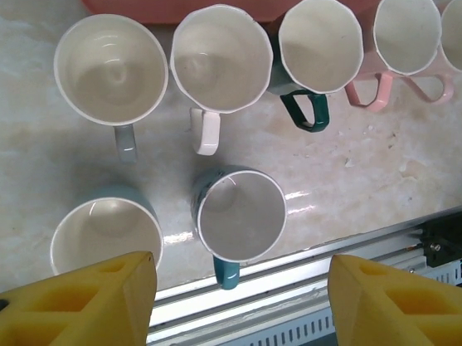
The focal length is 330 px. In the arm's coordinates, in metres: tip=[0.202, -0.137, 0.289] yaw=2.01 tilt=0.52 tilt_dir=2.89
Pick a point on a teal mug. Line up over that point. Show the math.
Teal mug: at (241, 215)
Where the gripper would land: (154, 165)
Error right in the picture ~ 0.092 m
Error up in the picture ~ -0.056 m
Picture right, in the arm's axes = (cos(yaw), sin(yaw)) = (cos(2.01), sin(2.01)) = (-0.425, 0.905)
Picture up, in the arm's axes = (-sin(yaw), cos(yaw)) = (-0.905, -0.425)
Move = error right * picture right + error up * picture up = 0.092 * (-0.425, 0.905) + (-0.056) * (-0.905, -0.425) = (0.012, 0.107) m
Target = tip + move = (0.202, -0.137) + (0.012, 0.107) = (0.214, -0.030) m
Distance to move = sqrt(0.012**2 + 0.107**2) = 0.108 m
Already lined up (within 0.02 m)? 0.108 >= 0.02, so no
